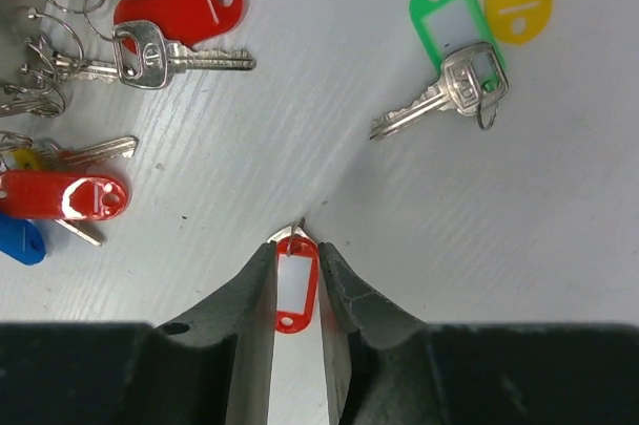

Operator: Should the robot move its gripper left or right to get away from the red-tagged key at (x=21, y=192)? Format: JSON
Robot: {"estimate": "right"}
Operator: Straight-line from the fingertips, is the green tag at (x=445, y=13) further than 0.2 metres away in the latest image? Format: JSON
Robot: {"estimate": false}
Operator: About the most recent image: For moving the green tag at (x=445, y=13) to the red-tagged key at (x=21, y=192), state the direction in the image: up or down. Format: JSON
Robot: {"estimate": "down"}
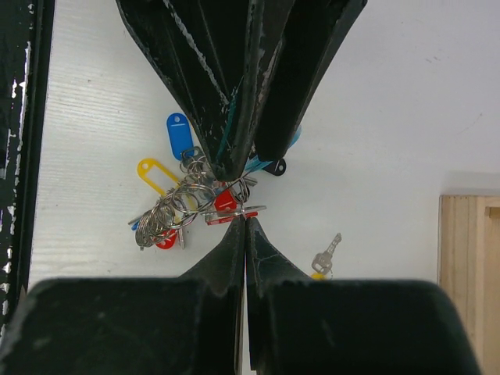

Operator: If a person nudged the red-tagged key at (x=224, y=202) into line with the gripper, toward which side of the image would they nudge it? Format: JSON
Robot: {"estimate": "right"}
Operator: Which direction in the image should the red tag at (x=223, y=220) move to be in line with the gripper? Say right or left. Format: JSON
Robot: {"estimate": "right"}
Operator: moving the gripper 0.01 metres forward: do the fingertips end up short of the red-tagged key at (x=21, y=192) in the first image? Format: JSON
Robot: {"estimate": true}
